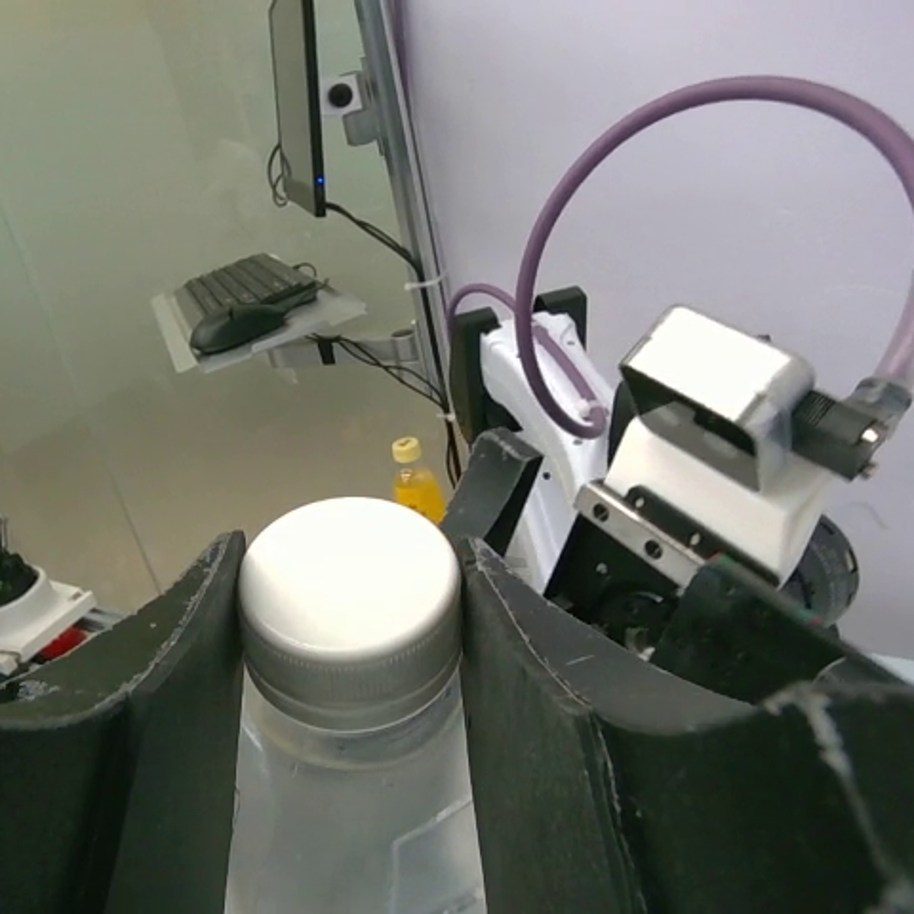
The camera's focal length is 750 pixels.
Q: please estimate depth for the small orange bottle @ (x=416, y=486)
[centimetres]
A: Roughly 82.0 centimetres
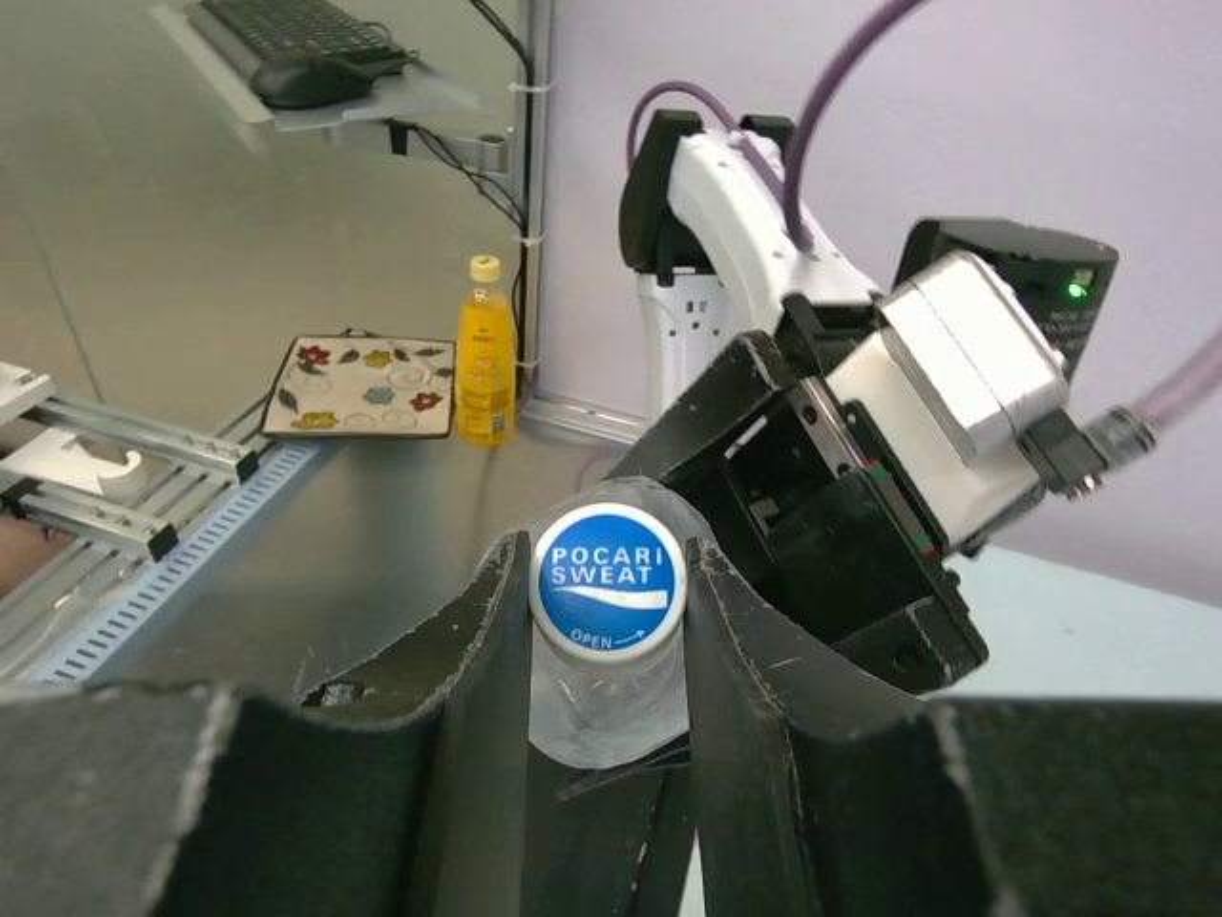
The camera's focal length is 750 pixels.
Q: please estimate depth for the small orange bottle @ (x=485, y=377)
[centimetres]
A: Roughly 82.3 centimetres
